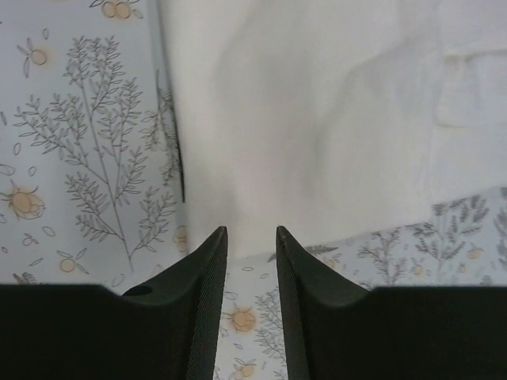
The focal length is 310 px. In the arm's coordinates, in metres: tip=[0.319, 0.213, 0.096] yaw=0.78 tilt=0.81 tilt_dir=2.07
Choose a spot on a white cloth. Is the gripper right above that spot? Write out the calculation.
White cloth: pixel (305, 99)
Going straight down, the gripper lands at: (220, 208)
Gap right in the image ≈ 0.065 m
Gap up in the image ≈ 0.082 m
Image right, in the arm's axes = (cos(yaw), sin(yaw)) = (cos(0.78), sin(0.78)) = (0.711, 0.703)
Image up, in the arm's axes = (-sin(yaw), cos(yaw)) = (-0.703, 0.711)
Move = gap right × image right + gap up × image up = 0.065 × (0.711, 0.703) + 0.082 × (-0.703, 0.711) = (-0.011, 0.104) m
New position = tip + move = (0.319, 0.213) + (-0.011, 0.104) = (0.308, 0.317) m
Length of the move = √((-0.011)² + 0.104²) = 0.105 m
Lined up (within 0.02 m)? 0.105 ≥ 0.02, so no
